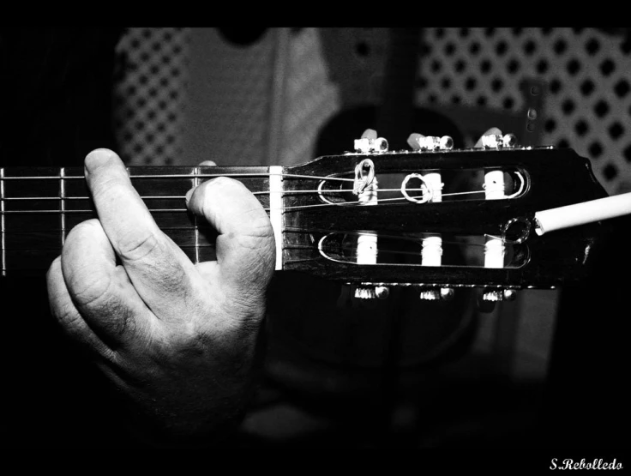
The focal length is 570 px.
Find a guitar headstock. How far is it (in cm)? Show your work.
Pixel: (439, 217)
Edge pixels: (282, 219), (601, 222)
Span in the image = sqrt((601 - 282)^2 + (222 - 219)^2) = 319 px
Physical span: about 17.0 cm
Distance = focal length * physical span / span in the image = 570 * 17.0 / 319 = 30.4 cm
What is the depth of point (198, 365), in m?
0.327
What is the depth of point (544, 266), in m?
0.301
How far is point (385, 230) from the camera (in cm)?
30.5
